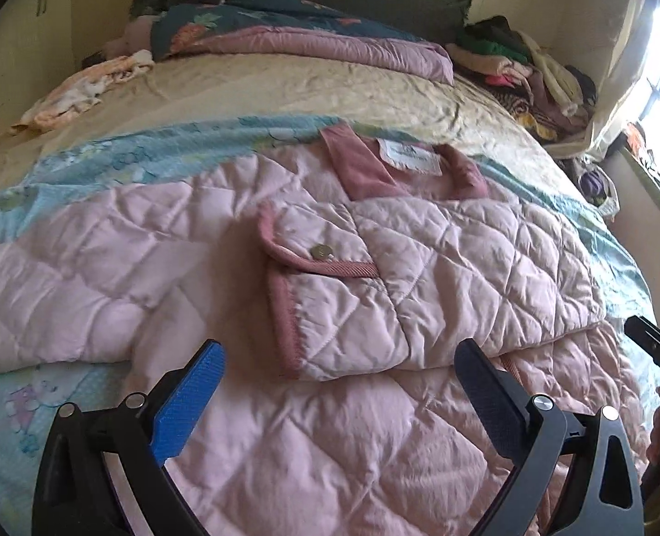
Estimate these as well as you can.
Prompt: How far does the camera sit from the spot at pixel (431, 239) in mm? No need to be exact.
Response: The depth is 221 mm.

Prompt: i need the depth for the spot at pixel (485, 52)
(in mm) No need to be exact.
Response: The depth is 1046 mm.

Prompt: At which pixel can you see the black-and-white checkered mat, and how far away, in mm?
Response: This image doesn't seem to have a black-and-white checkered mat in it.

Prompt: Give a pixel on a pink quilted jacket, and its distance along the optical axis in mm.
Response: (430, 272), 201 mm

